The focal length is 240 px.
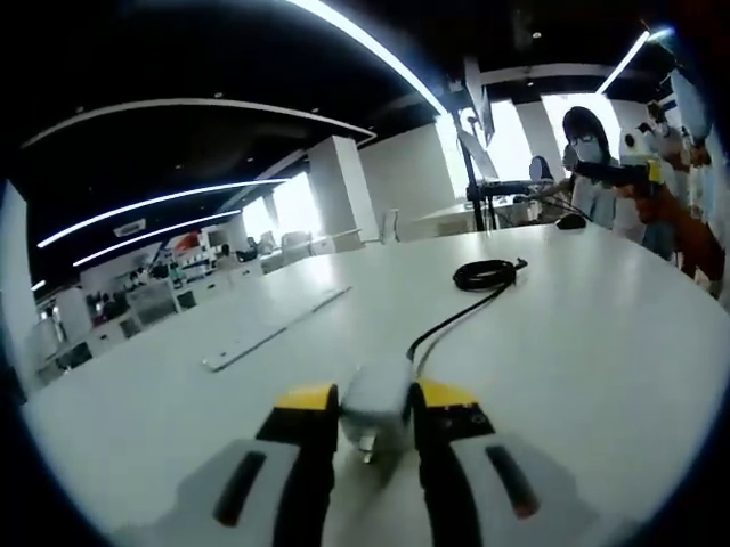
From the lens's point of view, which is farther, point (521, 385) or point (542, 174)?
point (542, 174)

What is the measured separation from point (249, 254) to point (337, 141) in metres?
2.63

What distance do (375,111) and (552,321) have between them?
4.62 metres

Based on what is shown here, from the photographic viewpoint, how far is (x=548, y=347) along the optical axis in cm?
14.7

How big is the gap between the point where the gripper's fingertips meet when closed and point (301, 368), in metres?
0.13

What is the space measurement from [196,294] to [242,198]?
497.1 centimetres

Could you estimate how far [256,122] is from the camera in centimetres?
281.4

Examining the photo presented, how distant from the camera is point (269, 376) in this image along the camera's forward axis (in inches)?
8.49

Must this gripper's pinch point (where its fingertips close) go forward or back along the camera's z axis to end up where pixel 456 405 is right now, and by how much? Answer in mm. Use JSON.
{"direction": "back", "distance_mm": 42}

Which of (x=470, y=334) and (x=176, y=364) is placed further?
(x=176, y=364)

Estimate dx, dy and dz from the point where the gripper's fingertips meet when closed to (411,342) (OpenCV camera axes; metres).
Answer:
(0.043, 0.017, 0.100)

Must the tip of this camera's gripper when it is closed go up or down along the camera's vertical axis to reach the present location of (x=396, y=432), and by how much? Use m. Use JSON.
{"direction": "down", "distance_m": 0.022}

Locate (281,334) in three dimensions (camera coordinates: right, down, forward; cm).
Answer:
(-12.7, 8.9, 32.0)

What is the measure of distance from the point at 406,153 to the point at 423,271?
5.06 m

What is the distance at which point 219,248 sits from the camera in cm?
441.3

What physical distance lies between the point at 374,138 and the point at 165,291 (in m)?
5.05

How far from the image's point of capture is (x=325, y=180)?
4.31 meters

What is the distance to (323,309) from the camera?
0.39 meters

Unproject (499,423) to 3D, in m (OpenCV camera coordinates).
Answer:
(0.075, 0.087, 0.104)

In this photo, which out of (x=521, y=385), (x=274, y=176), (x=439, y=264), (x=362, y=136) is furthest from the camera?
(x=274, y=176)

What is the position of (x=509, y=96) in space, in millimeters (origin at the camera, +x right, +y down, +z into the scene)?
(2688, -3396, 3106)

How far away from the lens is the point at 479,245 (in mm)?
548

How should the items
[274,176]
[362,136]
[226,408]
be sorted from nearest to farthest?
[226,408] → [362,136] → [274,176]

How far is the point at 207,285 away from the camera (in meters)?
1.84

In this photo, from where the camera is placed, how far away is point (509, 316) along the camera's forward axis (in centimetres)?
21.3

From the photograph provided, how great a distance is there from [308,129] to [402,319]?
4.38 metres

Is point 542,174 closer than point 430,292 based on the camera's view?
No
